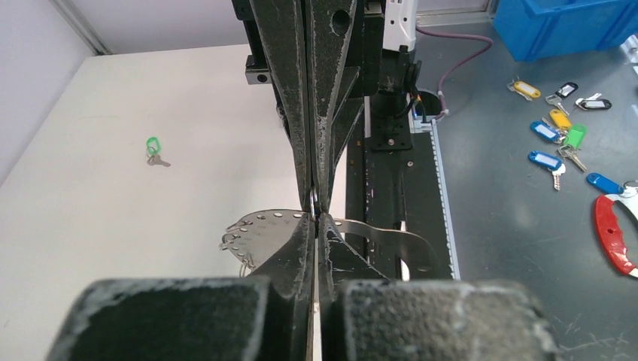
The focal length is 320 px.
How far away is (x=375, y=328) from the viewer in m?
0.03

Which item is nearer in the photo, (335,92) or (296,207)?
(335,92)

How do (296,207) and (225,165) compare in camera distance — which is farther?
(225,165)

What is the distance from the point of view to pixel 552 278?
43.3cm

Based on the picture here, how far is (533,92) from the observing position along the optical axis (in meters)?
0.59

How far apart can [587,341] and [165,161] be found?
28.16 inches

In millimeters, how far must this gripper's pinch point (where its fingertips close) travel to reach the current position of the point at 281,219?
28

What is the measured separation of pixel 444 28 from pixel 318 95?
2.385 feet

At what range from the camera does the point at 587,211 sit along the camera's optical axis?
474mm

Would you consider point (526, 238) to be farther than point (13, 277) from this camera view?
No

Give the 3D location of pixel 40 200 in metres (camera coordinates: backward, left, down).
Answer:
(-0.619, 0.543, 0.036)

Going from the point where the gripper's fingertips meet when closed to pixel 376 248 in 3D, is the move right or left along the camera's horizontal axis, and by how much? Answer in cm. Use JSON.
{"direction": "right", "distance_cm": 8.6}

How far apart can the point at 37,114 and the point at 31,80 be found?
74 mm

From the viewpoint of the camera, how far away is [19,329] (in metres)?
0.49

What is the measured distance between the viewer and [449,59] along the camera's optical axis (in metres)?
0.67

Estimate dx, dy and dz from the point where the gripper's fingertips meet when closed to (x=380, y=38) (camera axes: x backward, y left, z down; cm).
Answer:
(-1.5, -3.2, -9.1)

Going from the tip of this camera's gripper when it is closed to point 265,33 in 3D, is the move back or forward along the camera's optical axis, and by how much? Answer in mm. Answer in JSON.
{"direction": "back", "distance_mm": 19}

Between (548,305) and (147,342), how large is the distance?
519 mm

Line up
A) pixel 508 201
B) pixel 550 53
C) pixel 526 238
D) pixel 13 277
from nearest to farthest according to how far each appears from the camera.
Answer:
pixel 526 238
pixel 508 201
pixel 13 277
pixel 550 53

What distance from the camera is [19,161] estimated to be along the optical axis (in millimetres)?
680

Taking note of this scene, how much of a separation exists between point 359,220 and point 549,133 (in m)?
0.36

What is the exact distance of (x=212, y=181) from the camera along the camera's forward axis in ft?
1.94

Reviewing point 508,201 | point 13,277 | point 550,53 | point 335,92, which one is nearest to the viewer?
point 335,92

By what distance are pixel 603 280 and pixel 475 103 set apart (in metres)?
0.34

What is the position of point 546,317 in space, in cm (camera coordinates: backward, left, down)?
(-41.1, -29.0, 17.4)

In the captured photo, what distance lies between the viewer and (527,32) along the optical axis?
59.3 cm

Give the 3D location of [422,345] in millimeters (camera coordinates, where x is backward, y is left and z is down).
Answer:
(-30, -9, 15)
